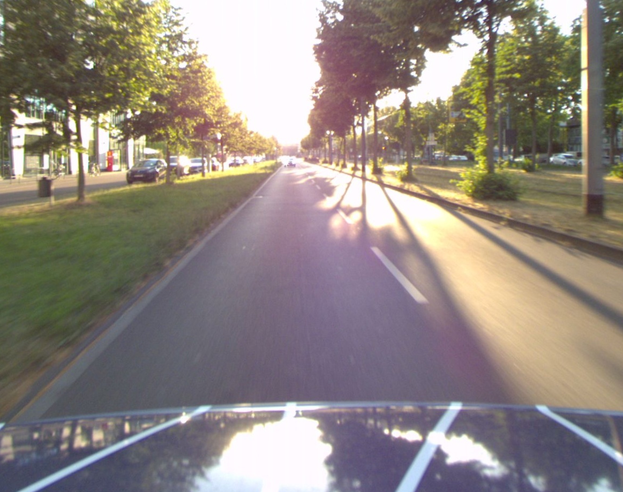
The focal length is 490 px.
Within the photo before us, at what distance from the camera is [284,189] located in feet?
79.7

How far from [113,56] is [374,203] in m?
9.17

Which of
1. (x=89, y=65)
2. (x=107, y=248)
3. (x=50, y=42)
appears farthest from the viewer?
(x=89, y=65)

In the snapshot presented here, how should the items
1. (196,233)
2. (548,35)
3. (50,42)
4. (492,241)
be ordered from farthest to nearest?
(548,35) → (50,42) → (196,233) → (492,241)

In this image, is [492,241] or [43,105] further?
[43,105]

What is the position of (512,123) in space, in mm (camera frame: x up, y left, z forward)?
(18194, -29505, 71198)

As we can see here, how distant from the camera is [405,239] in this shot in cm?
948

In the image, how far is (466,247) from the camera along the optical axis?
8.60 metres

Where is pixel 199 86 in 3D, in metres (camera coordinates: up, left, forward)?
(7.94, 5.65, 23.17)

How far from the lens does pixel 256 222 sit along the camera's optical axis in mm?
12387

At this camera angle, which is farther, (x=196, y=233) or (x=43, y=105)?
(x=43, y=105)

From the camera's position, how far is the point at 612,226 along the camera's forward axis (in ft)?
31.8

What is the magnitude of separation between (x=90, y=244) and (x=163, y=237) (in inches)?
49.0

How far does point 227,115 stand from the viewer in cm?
3350

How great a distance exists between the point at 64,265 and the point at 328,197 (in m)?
12.7

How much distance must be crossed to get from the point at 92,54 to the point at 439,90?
46233 millimetres

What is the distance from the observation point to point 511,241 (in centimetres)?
907

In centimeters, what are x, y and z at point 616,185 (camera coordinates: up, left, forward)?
(262, -1264, 2073)

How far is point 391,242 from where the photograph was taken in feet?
29.9

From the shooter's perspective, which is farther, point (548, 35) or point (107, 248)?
point (548, 35)

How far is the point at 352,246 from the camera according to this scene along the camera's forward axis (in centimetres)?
892

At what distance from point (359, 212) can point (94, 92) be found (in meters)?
7.86

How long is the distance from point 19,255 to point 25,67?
314 inches
